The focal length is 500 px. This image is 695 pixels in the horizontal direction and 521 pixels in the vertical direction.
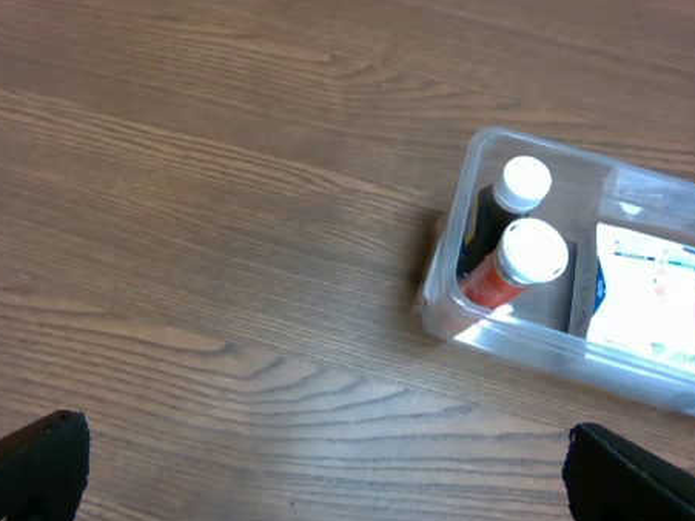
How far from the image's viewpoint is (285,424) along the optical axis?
0.34m

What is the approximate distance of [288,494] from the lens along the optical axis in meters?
0.33

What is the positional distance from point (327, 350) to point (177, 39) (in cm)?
31.6

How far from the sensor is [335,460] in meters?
0.34

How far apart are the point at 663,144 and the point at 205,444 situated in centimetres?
47.5

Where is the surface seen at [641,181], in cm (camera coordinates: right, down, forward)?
(19.8, -5.3, 34.4)

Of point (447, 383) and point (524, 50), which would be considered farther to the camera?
point (524, 50)

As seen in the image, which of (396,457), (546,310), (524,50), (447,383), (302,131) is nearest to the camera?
(396,457)

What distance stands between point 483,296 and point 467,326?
3.6 cm

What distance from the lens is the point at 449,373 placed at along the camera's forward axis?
14.62 inches

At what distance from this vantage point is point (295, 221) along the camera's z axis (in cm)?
40.1

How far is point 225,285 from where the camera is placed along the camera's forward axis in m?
0.37

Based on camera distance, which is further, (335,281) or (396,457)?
(335,281)

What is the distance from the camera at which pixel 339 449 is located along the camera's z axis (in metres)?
0.34

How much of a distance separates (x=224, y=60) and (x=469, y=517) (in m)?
0.42

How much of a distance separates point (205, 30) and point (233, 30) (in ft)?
0.08

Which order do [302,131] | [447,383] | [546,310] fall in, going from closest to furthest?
[447,383]
[546,310]
[302,131]

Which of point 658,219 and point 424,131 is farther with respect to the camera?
point 424,131

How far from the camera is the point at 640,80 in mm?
500

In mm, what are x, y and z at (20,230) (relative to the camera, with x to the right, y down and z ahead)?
(-250, -23, 370)

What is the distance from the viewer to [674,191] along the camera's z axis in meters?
0.34

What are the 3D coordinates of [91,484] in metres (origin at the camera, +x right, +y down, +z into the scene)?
(-0.167, 0.146, 0.316)

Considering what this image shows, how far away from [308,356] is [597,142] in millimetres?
329
